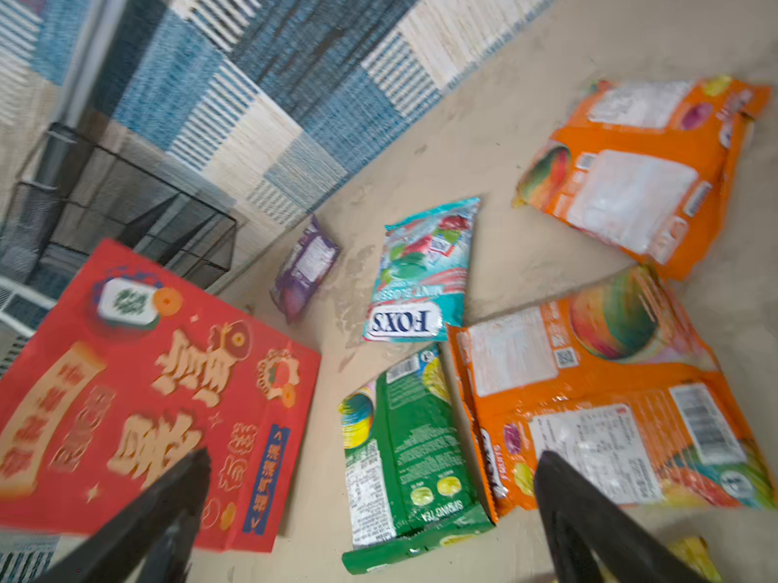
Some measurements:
Q1. Horizontally in the camera view, the space between the orange pouch located at 631,173 and the purple pouch located at 312,256 lies on which side of the purple pouch located at 312,256, right or left?
A1. Right

Q2. If this photo were printed on thin paper and viewed from the front, which side would the orange pouch located at 631,173 be on, right or left?
A2. Right

Q3. Suppose the purple pouch located at 312,256 and the orange pouch located at 631,173 traded spots. Would the purple pouch located at 312,256 then be nearer the camera than the orange pouch located at 631,173?
A3. Yes

